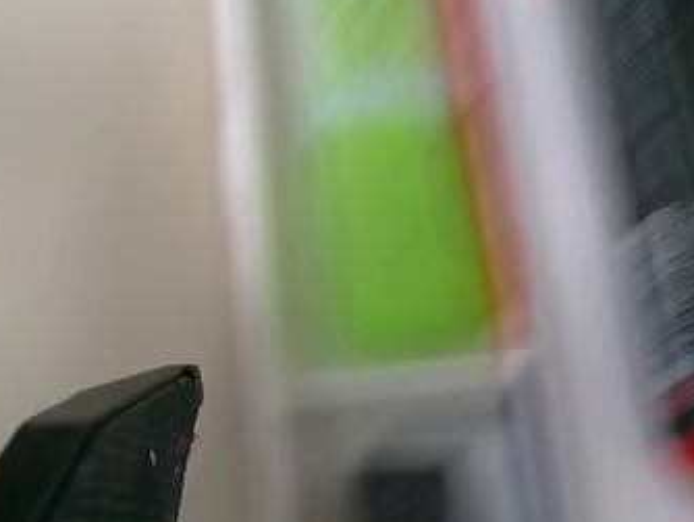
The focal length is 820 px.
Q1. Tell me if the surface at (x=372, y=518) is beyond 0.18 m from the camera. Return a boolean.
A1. False

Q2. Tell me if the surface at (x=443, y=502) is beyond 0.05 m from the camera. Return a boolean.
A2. True

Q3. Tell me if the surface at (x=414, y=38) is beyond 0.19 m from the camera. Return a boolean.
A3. False

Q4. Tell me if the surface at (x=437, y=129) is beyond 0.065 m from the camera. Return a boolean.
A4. True

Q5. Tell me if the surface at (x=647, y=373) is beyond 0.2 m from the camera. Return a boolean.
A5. False

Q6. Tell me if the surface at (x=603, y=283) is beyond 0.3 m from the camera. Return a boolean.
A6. False

